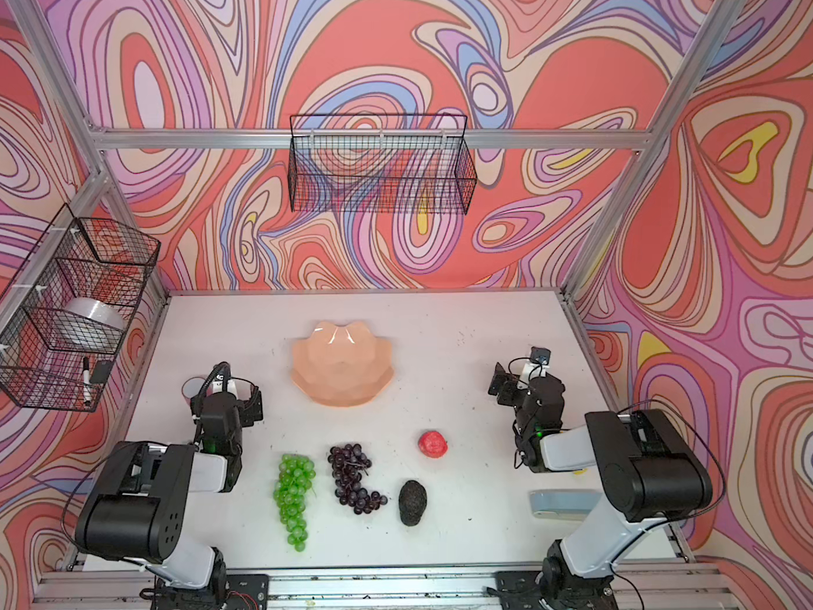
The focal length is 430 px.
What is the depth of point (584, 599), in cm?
69.0
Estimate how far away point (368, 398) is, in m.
0.97
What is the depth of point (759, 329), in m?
0.69
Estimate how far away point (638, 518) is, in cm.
50.0
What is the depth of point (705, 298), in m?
0.80
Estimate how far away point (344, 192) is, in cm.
104.5
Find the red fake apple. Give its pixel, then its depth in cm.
(433, 444), 89.2 cm
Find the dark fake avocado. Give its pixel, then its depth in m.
(412, 496), 0.816 m
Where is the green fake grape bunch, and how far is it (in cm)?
(296, 471), 84.8 cm
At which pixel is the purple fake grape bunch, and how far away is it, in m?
(348, 463), 0.862 m
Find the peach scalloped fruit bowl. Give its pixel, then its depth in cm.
(334, 363), 107.6 cm
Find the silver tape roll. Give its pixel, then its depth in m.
(88, 314), 0.746 m
